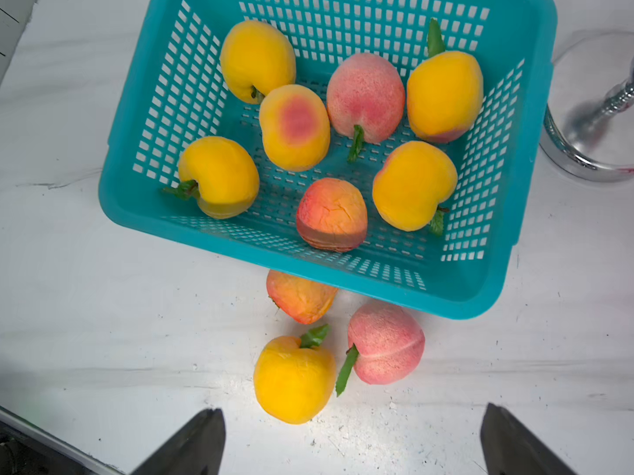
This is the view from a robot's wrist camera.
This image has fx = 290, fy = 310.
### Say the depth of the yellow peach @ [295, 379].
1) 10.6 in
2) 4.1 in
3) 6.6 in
1

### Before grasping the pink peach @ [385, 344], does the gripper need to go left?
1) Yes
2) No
2

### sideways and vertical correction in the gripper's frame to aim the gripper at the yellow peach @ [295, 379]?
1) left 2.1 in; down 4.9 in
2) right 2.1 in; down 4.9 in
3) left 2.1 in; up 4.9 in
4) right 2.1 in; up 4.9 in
1

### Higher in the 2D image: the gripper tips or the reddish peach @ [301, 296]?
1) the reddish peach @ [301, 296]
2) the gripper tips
1

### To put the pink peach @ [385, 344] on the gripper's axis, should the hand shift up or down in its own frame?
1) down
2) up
1

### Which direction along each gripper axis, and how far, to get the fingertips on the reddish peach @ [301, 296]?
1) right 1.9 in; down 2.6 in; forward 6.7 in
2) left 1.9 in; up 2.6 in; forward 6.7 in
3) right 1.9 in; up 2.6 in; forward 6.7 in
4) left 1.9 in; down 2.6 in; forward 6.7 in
4

